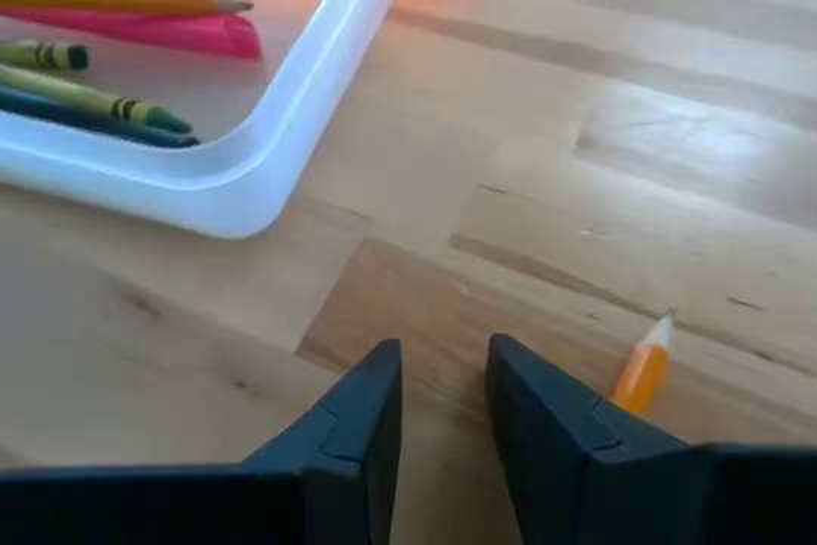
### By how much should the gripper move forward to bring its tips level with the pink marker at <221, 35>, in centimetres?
About 8.1 cm

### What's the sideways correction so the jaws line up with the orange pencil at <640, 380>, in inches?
Right 1.6 in

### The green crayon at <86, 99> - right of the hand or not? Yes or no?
No

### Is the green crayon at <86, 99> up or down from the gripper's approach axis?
Up

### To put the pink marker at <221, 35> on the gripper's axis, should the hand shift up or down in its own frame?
Up

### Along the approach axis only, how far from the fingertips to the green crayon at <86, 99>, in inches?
About 2.0 in

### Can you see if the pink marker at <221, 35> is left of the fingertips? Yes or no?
Yes

